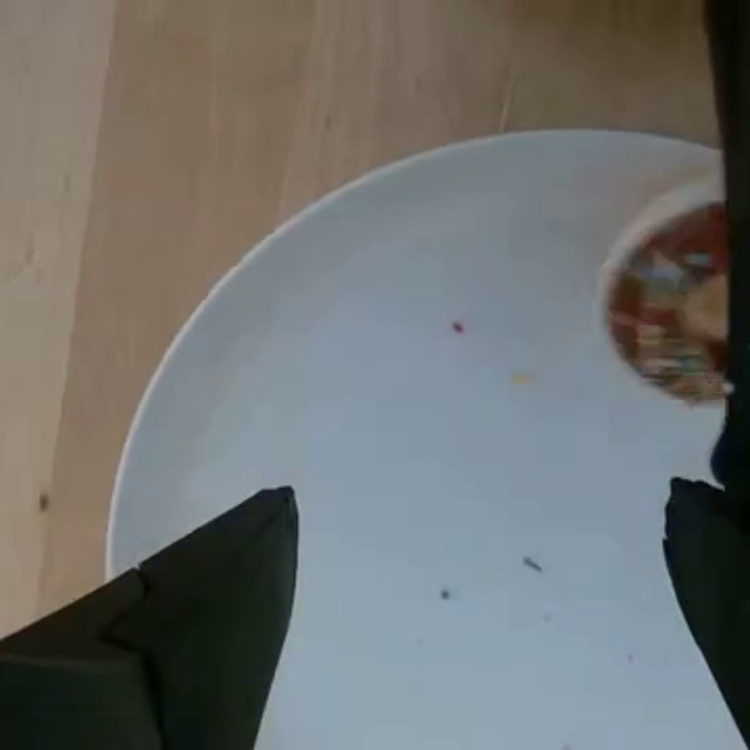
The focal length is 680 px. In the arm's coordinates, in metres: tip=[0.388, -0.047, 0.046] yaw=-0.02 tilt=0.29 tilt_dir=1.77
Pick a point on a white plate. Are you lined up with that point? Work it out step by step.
White plate: pixel (367, 376)
Spot straight below the gripper: (471, 447)
Offset right in the image: about -0.023 m
Offset up in the image: about 0.018 m
Image right, in the arm's axes = (cos(yaw), sin(yaw)) = (cos(-0.02), sin(-0.02)) = (1.000, -0.020)
Image up, in the arm's axes = (-sin(yaw), cos(yaw)) = (0.020, 1.000)
Move = offset right * image right + offset up * image up = -0.023 * (1.000, -0.020) + 0.018 * (0.020, 1.000) = (-0.023, 0.018) m
Goal = tip + move = (0.388, -0.047) + (-0.023, 0.018) = (0.365, -0.029) m
Length of the move = sqrt((-0.023)^2 + 0.018^2) = 0.029 m
Lined up (within 0.02 m)? 0.029 >= 0.02, so no
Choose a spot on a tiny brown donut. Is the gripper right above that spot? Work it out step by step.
Tiny brown donut: pixel (665, 309)
Spot straight below the gripper: (471, 447)
Offset right in the image: about 0.041 m
Offset up in the image: about 0.032 m
Image right, in the arm's axes = (cos(yaw), sin(yaw)) = (cos(-0.02), sin(-0.02)) = (1.000, -0.020)
Image up, in the arm's axes = (-sin(yaw), cos(yaw)) = (0.020, 1.000)
Move = offset right * image right + offset up * image up = 0.041 * (1.000, -0.020) + 0.032 * (0.020, 1.000) = (0.042, 0.031) m
Goal = tip + move = (0.388, -0.047) + (0.042, 0.031) = (0.430, -0.016) m
Length of the move = sqrt(0.042^2 + 0.031^2) = 0.052 m
Lined up (within 0.02 m)? 0.052 >= 0.02, so no
